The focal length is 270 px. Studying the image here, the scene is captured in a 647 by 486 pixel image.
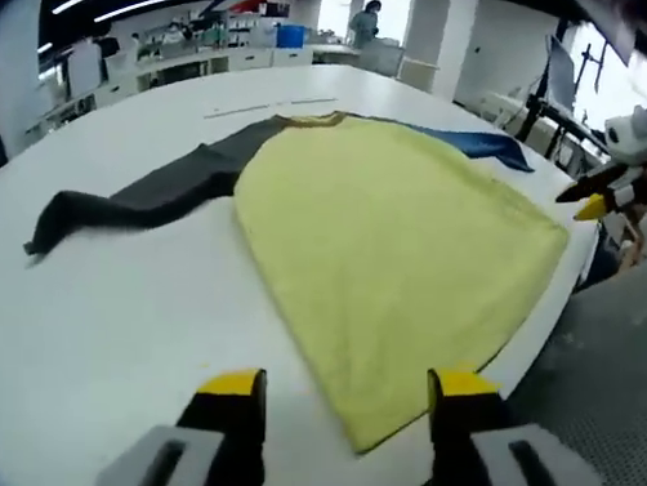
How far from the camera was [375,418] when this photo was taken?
125 millimetres

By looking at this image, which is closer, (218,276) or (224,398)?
(224,398)

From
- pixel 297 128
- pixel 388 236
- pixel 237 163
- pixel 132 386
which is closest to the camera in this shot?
pixel 132 386

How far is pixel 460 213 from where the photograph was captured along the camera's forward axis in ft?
0.888

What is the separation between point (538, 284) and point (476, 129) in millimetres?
511

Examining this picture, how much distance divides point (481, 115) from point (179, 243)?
3.316 meters

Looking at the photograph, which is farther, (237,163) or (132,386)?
(237,163)

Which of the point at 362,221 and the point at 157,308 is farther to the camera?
the point at 362,221

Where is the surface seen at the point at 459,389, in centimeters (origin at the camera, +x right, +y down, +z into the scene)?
(5.1, 5.6, 8.3)

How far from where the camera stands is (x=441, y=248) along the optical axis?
0.227 metres

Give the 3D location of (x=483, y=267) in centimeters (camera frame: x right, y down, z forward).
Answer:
(14.4, 2.1, 21.4)

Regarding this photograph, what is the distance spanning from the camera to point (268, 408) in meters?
0.127

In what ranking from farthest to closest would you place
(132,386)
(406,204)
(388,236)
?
(406,204)
(388,236)
(132,386)

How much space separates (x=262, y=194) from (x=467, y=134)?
0.440 m

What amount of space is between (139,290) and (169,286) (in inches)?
1.08

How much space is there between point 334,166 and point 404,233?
125 mm

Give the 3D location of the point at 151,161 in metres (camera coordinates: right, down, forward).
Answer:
(-0.247, -0.118, 0.319)

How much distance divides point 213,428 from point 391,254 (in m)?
0.182

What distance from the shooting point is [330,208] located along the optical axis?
25.4 cm

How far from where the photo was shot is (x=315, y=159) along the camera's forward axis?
320 millimetres

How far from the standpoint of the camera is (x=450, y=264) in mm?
213

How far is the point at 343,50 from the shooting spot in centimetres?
239.7

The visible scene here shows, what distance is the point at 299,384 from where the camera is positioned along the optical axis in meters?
0.139
